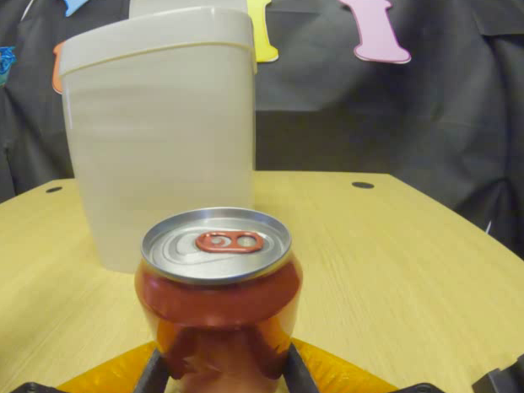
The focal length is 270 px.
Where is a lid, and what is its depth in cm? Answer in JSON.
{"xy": [211, 244], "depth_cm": 9.7}
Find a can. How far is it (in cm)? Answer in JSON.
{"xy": [218, 278], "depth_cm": 8.1}
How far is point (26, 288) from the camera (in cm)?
25.7
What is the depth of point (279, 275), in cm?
9.2
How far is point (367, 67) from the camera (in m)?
0.521
